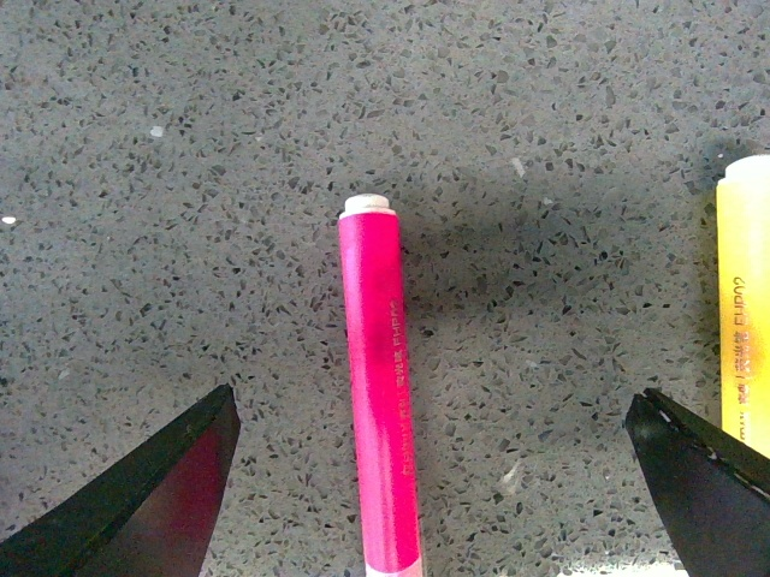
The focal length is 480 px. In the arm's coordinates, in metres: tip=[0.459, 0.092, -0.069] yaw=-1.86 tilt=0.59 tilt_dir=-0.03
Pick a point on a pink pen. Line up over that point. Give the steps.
Pink pen: pixel (369, 245)
Where the gripper would land: (433, 381)
Error right in the picture ≈ -0.016 m
Error up in the picture ≈ 0.035 m
Picture right, in the arm's axes = (cos(yaw), sin(yaw)) = (cos(-1.86), sin(-1.86)) = (-0.285, -0.958)
Picture up, in the arm's axes = (-sin(yaw), cos(yaw)) = (0.958, -0.285)
Move = error right × picture right + error up × picture up = -0.016 × (-0.285, -0.958) + 0.035 × (0.958, -0.285) = (0.038, 0.005) m
New position = tip + move = (0.459, 0.092) + (0.038, 0.005) = (0.497, 0.097) m
Length of the move = √(0.038² + 0.005²) = 0.038 m
Already lined up (within 0.02 m)? 0.038 ≥ 0.02, so no
